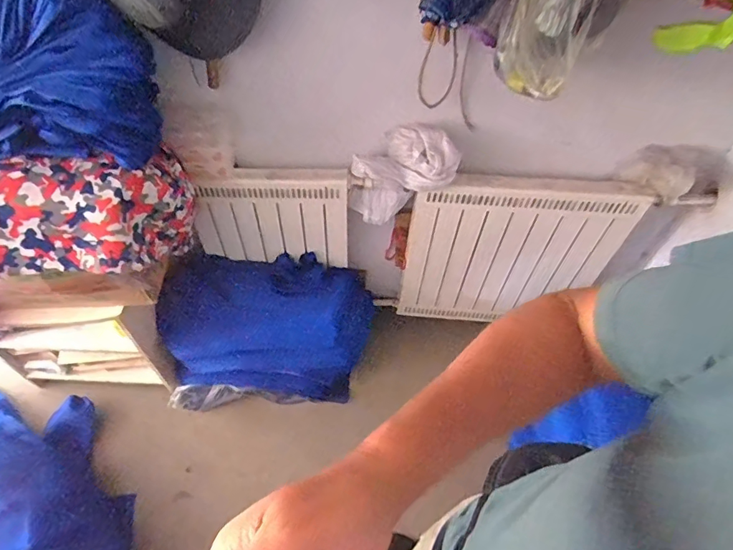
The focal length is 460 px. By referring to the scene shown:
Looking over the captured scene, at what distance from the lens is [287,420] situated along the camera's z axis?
4.934 ft

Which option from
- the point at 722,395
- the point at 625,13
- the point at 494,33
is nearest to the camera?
the point at 722,395

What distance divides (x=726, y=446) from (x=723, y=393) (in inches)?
1.07

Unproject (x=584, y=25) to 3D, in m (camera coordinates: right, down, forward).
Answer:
(0.346, -0.400, 0.763)

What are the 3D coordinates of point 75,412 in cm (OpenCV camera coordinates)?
(-88.4, 41.7, 133.2)

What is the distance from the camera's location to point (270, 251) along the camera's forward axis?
4.518ft

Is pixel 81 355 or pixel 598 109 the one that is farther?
pixel 81 355

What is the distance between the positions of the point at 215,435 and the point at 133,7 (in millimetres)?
1186

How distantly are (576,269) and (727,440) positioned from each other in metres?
1.256

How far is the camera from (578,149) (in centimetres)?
116.1

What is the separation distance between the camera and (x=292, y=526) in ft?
0.701

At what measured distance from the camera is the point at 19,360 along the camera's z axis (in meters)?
1.383

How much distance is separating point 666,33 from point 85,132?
101.0 centimetres

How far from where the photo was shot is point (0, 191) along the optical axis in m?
0.801

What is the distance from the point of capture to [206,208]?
122.1 centimetres

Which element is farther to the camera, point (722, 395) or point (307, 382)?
point (307, 382)

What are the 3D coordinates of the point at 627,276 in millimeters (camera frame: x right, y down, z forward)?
(775, 4, 1438)

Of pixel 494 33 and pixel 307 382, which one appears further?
pixel 307 382

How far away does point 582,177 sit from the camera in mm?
1237

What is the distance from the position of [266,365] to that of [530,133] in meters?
1.014

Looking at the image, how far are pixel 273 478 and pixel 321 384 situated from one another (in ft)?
1.064

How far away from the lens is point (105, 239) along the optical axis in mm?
876

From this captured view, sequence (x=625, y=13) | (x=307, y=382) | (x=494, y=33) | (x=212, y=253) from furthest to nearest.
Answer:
(x=307, y=382) > (x=212, y=253) > (x=494, y=33) > (x=625, y=13)
